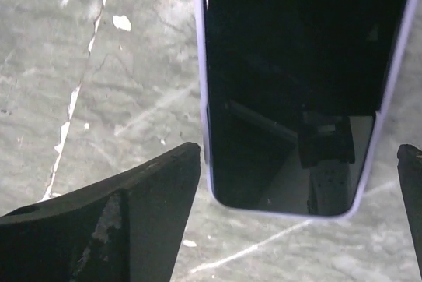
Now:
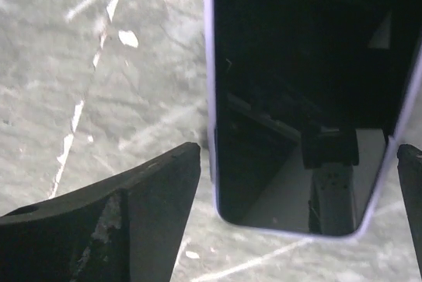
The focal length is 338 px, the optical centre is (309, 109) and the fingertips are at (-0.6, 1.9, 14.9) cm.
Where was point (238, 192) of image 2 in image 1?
[233, 173]
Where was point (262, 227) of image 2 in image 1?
[257, 209]
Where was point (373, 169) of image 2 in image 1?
[363, 146]
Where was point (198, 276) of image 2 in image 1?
[196, 266]
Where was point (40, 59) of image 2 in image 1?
[36, 46]
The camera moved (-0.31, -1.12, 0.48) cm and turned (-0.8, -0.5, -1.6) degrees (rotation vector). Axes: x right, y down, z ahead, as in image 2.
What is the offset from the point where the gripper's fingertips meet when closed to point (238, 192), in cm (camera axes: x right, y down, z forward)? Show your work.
In image 1: (233, 173)
Lens distortion: small
Corrected for the turn = (233, 173) rotated by (0.8, 0.5, 1.6) degrees = (235, 166)
Disparity in y = 166 - 192 = -26 px
Pixels from centre = 166 - 109 = 57 px
Depth = (focal length × move down - pixels from centre × move ahead) / disparity = (338 × (-1.12) - 57 × 0.48) / (-26) = (-378.56 - 27.36) / (-26) = -405.92 / (-26) = 15.6 cm
Right of the camera = (x - centre x) × depth / focal length = (238 - 309) × 15.6 / 338 = -3.3 cm
Down from the camera = (y - centre y) × depth / focal length = (192 - 109) × 15.6 / 338 = 3.8 cm
From the fingertips = (right, down, depth) - fingertips = (-3.3, 3.8, 15.6) - (-0.6, 1.9, 14.9) = (-2.7, 1.9, 0.7) cm
Between the fingers? maybe
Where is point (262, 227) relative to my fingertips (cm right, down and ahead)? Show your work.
In image 1: (257, 209)
Lens distortion: small
Corrected for the turn = (257, 209) rotated by (0.8, 0.5, 1.6) degrees = (258, 202)
Disparity in y = 202 - 227 = -25 px
Pixels from centre = 202 - 109 = 93 px
Depth = (focal length × move down - pixels from centre × move ahead) / disparity = (338 × (-1.12) - 93 × 0.48) / (-25) = (-378.56 - 44.64) / (-25) = -423.2 / (-25) = 16.9 cm
Right of the camera = (x - centre x) × depth / focal length = (262 - 309) × 16.9 / 338 = -2.3 cm
Down from the camera = (y - centre y) × depth / focal length = (227 - 109) × 16.9 / 338 = 5.9 cm
From the fingertips = (right, down, depth) - fingertips = (-2.3, 5.9, 16.9) - (-0.6, 1.9, 14.9) = (-1.7, 4.0, 2.0) cm
Between the fingers? no
